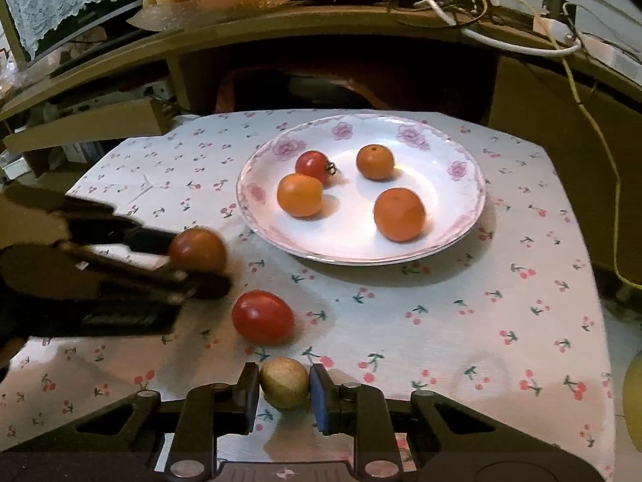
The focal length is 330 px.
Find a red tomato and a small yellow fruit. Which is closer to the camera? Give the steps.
Red tomato: pixel (262, 317), depth ≈ 17.6 cm
Small yellow fruit: pixel (285, 382), depth ≈ 13.1 cm
Comparison: 13.1 < 17.6
Closer to the camera: small yellow fruit
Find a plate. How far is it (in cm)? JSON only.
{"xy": [452, 237], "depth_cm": 17.1}
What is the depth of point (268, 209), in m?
0.237
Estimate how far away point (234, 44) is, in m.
0.393
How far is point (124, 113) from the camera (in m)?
0.391
